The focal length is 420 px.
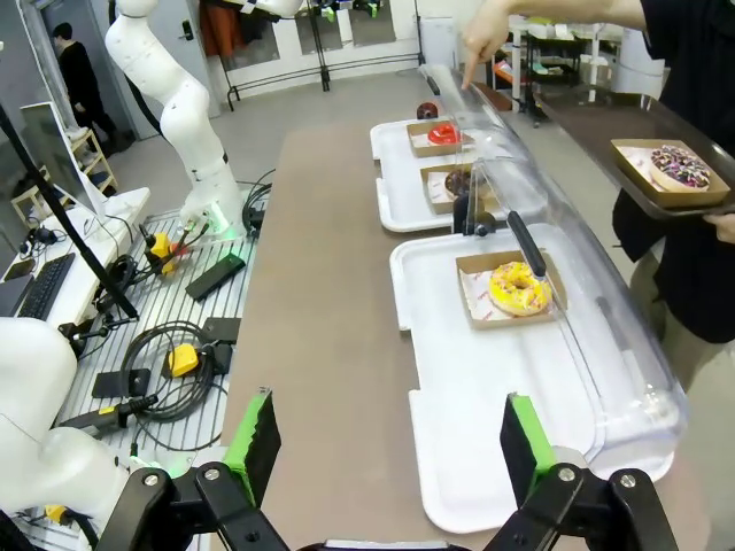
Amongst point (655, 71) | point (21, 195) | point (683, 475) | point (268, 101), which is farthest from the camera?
point (268, 101)

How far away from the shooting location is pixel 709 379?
4.193 ft

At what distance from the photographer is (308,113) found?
3.425m

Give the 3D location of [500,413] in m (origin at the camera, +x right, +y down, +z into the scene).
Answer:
(0.160, 0.155, 0.473)

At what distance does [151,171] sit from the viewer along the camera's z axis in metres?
3.262

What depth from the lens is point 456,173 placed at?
0.807m

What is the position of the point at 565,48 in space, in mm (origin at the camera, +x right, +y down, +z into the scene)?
(1528, -1836, 2599)

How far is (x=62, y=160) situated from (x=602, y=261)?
1234 mm

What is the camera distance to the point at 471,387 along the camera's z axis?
506 mm

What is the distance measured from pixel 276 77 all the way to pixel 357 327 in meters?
4.179

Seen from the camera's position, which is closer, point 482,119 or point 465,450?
point 465,450

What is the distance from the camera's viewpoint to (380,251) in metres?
0.720

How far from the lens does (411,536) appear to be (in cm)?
39.3

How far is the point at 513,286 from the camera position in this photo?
57.6cm

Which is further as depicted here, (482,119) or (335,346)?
(482,119)

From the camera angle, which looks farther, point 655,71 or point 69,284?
point 655,71

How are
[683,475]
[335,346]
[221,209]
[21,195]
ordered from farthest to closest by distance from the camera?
1. [21,195]
2. [221,209]
3. [335,346]
4. [683,475]

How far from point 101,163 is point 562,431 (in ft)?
13.120

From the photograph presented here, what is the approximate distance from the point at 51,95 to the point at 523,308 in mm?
3962

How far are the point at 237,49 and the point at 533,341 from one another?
4356mm

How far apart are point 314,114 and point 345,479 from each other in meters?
3.419

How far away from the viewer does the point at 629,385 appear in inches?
12.00

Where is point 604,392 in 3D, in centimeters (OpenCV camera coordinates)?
(19.6, 8.8, 30.0)
